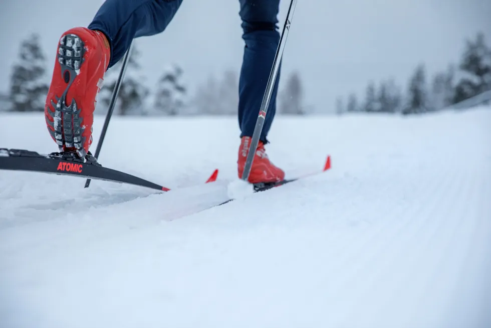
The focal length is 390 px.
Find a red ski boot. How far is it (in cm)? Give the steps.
Pixel: (75, 88)
Edges: (65, 150), (85, 29)
Apparent size = sqrt((85 - 65)^2 + (150 - 29)^2) = 123 px
True size ≈ 27.9 cm
Depth = focal length * true size / apparent size = 390 * 27.9 / 123 = 88.5 cm
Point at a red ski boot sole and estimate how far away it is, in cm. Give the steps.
Pixel: (62, 109)
Edges: (65, 148), (69, 34)
Apparent size = sqrt((69 - 65)^2 + (148 - 34)^2) = 114 px
True size ≈ 25.8 cm
Depth = focal length * true size / apparent size = 390 * 25.8 / 114 = 88.3 cm
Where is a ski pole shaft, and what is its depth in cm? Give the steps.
Pixel: (111, 106)
Edges: (86, 187), (132, 41)
Apparent size = sqrt((132 - 86)^2 + (187 - 41)^2) = 153 px
True size ≈ 49.4 cm
Depth = focal length * true size / apparent size = 390 * 49.4 / 153 = 125.9 cm
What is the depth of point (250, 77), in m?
1.249
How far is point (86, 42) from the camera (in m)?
0.857
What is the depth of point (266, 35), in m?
1.250
